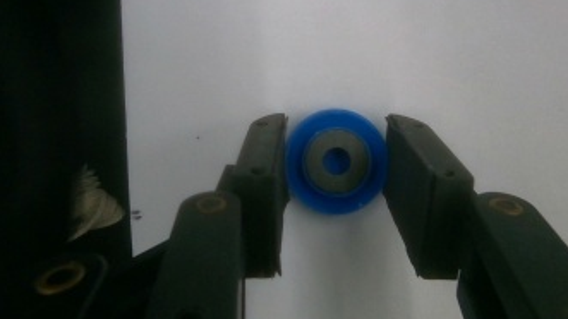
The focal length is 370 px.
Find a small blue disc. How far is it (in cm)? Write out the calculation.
Location: (335, 143)
Endpoints: (337, 110), (337, 213)
Size in pixels = 213 - 110 = 103 px
True size: about 2.4 cm
Distance = focal length * true size / size in pixels = 370 * 2.4 / 103 = 8.6 cm
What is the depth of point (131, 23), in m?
0.116
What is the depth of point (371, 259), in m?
0.111
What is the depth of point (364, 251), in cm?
11.2
